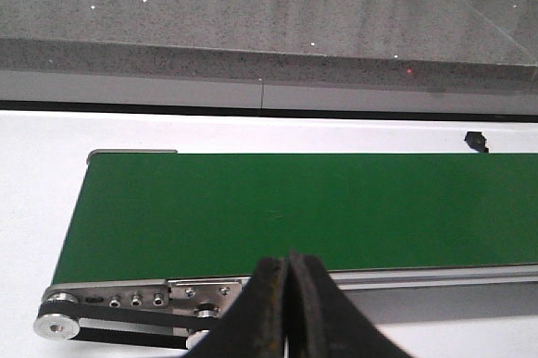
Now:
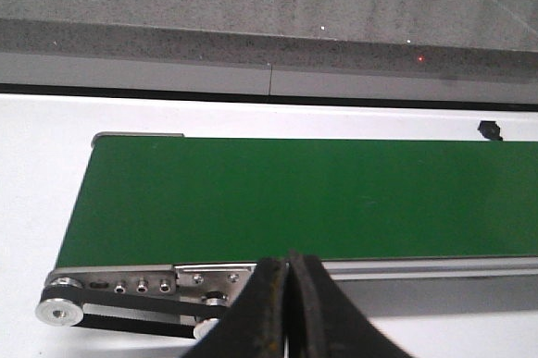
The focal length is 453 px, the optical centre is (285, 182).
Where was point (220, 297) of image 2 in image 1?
[212, 309]
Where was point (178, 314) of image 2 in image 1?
[171, 326]
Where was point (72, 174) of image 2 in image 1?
[68, 189]
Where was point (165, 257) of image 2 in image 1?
[158, 272]
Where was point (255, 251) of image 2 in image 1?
[246, 264]
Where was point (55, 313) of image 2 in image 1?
[52, 327]
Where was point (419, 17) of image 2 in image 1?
[406, 31]
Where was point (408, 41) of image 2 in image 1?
[396, 56]
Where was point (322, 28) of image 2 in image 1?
[312, 44]
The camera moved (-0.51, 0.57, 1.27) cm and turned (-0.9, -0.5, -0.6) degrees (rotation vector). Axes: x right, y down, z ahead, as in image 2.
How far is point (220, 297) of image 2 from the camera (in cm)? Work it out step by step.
Match in image 1: (212, 309)
Lens distortion: small
Corrected for the turn = (212, 309) rotated by (0.9, 0.5, 0.6) degrees = (215, 300)
Shift in x = 215 − 220 = -5 px, too small to triangulate
Depth by eye ≈ 32.6 cm
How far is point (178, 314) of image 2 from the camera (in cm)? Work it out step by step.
Match in image 1: (171, 326)
Lens distortion: small
Corrected for the turn = (171, 326) rotated by (0.9, 0.5, 0.6) degrees = (174, 317)
Shift in x = 174 − 178 = -4 px, too small to triangulate
Depth by eye ≈ 30.1 cm
